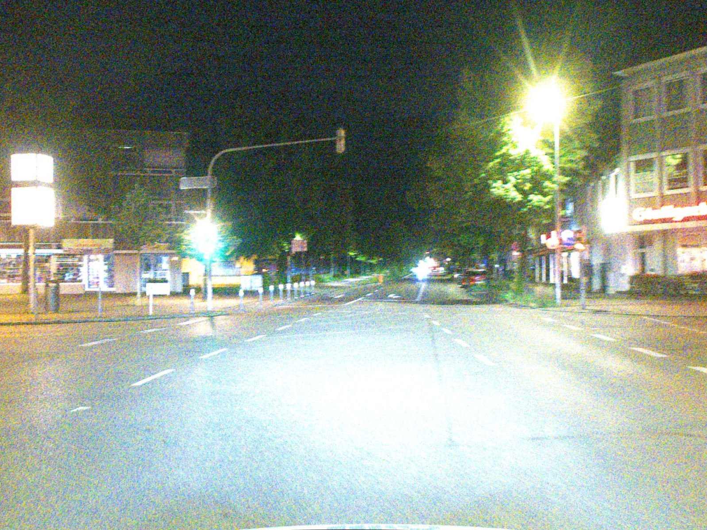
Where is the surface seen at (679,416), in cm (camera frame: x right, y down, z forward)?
(351, 155, 772)

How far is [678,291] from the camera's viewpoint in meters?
31.0

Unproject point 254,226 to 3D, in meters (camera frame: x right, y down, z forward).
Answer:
(-7.09, -2.63, 50.87)

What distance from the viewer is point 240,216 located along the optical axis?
50.8m

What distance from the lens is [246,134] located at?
52.1 metres

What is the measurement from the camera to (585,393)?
917cm

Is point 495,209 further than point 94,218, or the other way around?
point 94,218

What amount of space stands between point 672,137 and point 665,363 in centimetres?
2230

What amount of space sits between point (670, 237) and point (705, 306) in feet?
28.7

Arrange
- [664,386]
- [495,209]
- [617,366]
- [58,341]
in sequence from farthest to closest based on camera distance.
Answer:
1. [495,209]
2. [58,341]
3. [617,366]
4. [664,386]

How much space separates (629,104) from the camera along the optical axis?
33163mm

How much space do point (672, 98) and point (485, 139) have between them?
8302mm

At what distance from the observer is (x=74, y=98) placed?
3777 centimetres

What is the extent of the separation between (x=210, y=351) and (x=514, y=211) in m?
23.4

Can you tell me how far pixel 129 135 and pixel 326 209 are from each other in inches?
660

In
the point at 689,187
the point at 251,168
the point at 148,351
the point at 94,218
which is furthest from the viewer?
the point at 251,168

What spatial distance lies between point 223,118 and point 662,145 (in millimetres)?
33273

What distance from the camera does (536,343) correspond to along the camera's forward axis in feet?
51.6

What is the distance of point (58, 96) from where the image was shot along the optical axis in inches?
1478

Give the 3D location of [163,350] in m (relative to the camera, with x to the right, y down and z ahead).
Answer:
(-3.76, 1.62, 14.12)

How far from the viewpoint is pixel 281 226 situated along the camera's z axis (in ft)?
171

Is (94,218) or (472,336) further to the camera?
(94,218)

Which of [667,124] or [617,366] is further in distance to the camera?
[667,124]
